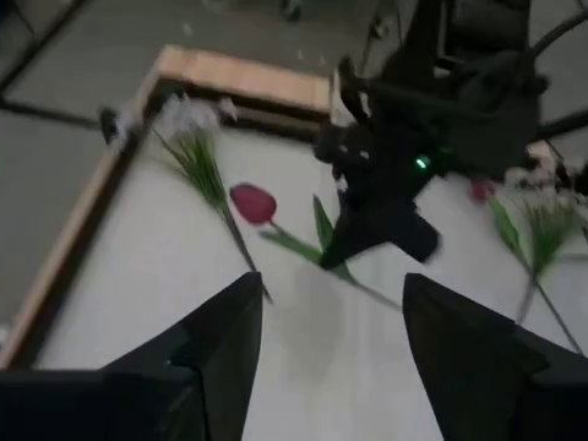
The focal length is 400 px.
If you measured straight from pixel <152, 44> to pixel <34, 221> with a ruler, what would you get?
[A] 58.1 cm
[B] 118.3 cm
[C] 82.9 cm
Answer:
B
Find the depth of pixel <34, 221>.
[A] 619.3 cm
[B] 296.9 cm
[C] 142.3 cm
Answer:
C
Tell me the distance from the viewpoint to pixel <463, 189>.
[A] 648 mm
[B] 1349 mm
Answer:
A
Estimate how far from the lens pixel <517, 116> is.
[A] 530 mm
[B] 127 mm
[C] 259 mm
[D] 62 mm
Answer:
C
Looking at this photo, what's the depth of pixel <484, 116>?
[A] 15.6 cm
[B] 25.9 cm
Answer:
B
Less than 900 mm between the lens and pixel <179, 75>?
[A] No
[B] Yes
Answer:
B
